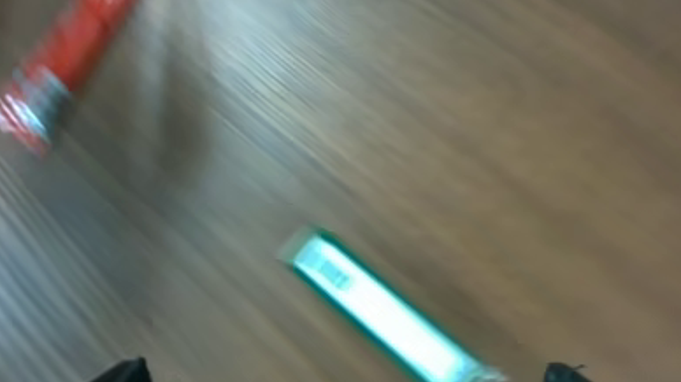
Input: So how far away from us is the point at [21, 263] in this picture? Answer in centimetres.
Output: 31.7
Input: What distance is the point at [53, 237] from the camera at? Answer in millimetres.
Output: 318
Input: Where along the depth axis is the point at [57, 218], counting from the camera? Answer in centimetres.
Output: 32.0
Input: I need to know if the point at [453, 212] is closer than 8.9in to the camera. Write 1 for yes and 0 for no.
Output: 0
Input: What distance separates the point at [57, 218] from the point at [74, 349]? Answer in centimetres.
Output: 7.4
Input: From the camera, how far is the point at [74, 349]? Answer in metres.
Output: 0.301
